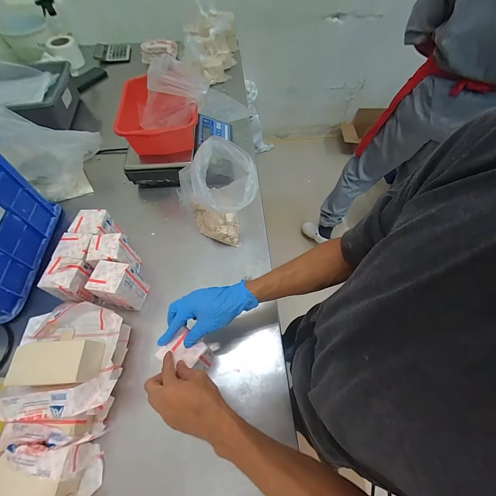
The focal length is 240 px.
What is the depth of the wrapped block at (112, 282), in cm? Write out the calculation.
Opposite edges: (92, 271), (145, 300)
Actual size ≈ 13.2 cm
Size in the image = √((145 − 92)² + (300 − 271)²) = 60 px
Depth = focal length × actual size ÷ size in the image = 240 × 13.2 ÷ 60 = 52.8 cm
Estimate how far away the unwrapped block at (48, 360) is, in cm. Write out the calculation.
Opposite edges: (10, 365), (102, 360)
Actual size ≈ 16.2 cm
Size in the image = √((102 − 10)² + (365 − 360)²) = 92 px
Depth = focal length × actual size ÷ size in the image = 240 × 16.2 ÷ 92 = 42.3 cm
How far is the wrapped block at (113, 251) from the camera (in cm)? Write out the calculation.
Opposite edges: (85, 259), (140, 259)
Actual size ≈ 12.9 cm
Size in the image = 140 − 85 = 55 px
Depth = focal length × actual size ÷ size in the image = 240 × 12.9 ÷ 55 = 56.3 cm
